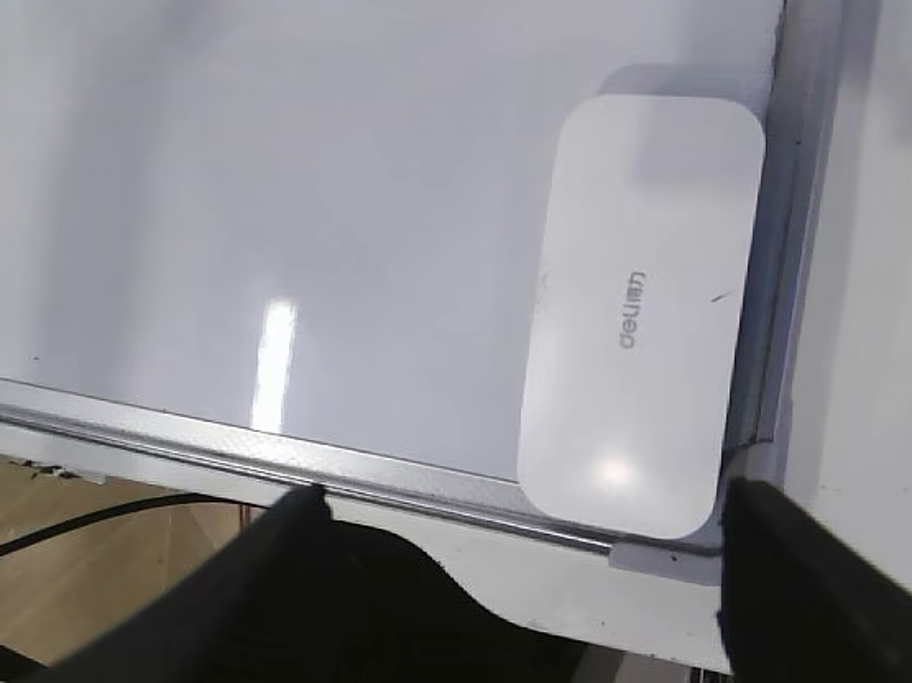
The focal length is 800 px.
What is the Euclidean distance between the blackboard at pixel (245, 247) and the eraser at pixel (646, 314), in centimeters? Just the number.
16.3
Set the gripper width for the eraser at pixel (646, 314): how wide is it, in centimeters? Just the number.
6.0
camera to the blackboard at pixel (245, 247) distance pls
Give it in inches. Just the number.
12.2
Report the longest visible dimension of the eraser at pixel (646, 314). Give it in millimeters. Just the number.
131
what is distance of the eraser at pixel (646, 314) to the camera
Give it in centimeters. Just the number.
23.5
